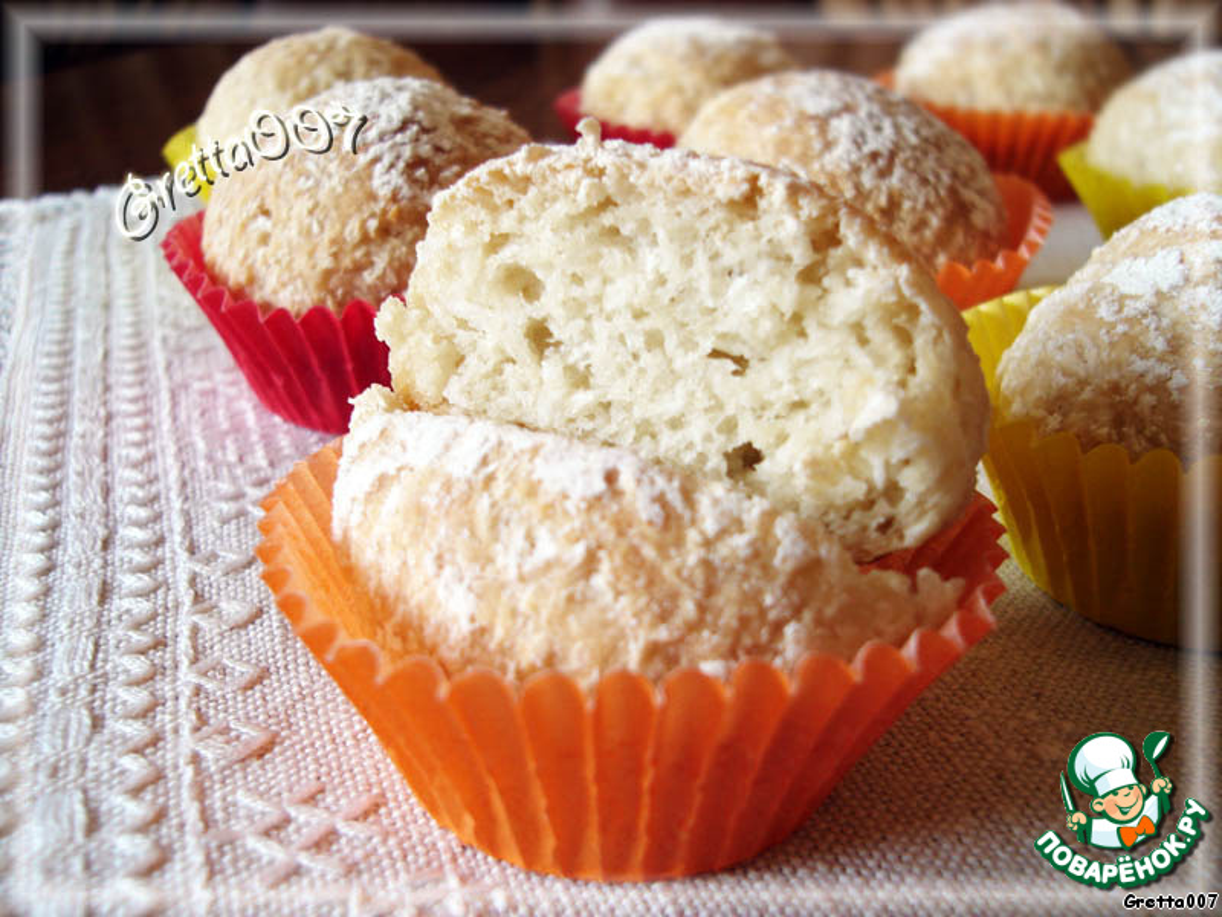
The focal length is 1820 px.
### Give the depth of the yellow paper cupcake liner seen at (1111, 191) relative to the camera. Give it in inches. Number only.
12.6

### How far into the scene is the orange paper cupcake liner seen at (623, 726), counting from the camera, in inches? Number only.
6.5

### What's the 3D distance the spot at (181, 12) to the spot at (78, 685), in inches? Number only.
9.8

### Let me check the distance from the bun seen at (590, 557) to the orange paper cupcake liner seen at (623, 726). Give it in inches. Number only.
0.6

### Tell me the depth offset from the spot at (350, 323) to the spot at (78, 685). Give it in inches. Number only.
-1.8

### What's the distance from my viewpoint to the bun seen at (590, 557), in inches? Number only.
6.6

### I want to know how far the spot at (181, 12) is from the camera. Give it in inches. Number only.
16.1

